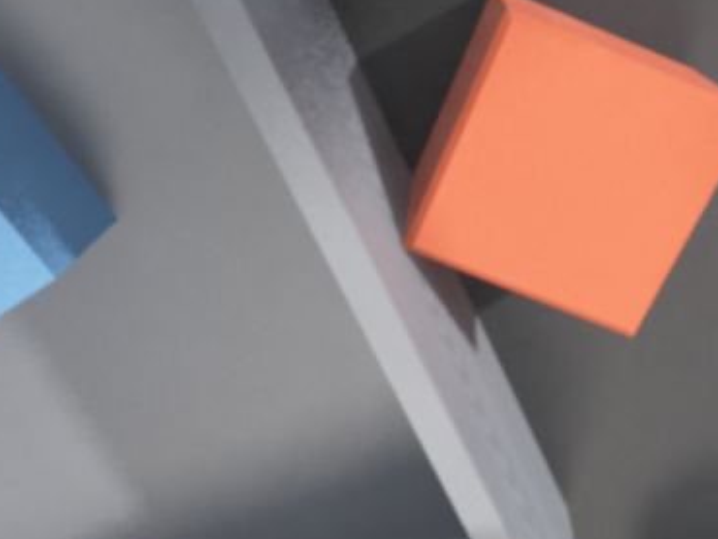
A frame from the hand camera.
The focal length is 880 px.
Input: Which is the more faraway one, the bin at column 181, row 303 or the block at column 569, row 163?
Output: the bin
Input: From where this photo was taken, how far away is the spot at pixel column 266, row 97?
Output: approx. 113mm
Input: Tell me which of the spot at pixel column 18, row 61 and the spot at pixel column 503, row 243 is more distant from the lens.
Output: the spot at pixel column 18, row 61
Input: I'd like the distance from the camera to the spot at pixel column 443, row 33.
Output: approx. 169mm
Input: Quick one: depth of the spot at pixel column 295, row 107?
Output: approx. 114mm
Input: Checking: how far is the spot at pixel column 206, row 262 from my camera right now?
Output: approx. 189mm
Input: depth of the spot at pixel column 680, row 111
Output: approx. 129mm
